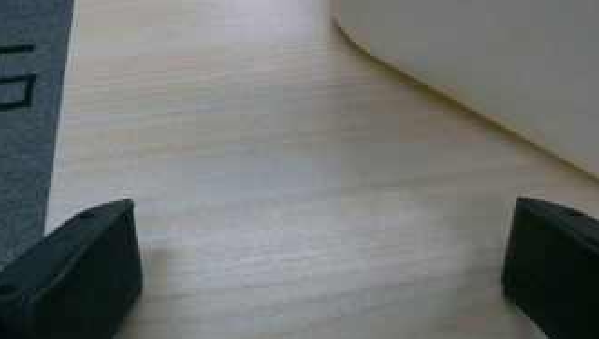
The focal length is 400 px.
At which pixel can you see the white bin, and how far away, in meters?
(521,58), 0.097 meters

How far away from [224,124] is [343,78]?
41mm

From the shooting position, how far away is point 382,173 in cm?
11.3

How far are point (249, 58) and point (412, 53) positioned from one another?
5.2 cm

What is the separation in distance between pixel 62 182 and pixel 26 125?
92.7cm

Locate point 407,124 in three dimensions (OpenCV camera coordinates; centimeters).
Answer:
(3.3, -1.4, 12.1)

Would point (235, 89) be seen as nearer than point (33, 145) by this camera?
Yes

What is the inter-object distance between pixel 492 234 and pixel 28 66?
1117 millimetres

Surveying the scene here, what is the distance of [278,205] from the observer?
0.108m

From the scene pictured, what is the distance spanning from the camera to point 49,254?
0.060m

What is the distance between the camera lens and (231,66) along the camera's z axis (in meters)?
0.130

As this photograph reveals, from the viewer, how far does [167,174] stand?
11.1cm

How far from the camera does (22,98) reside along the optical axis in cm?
89.0

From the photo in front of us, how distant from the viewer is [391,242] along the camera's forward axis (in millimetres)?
104

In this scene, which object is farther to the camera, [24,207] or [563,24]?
[24,207]

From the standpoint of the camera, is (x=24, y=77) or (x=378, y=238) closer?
(x=378, y=238)

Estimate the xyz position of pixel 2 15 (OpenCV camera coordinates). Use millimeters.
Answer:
(-763, -396, 1005)

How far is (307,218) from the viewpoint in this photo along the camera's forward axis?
106mm
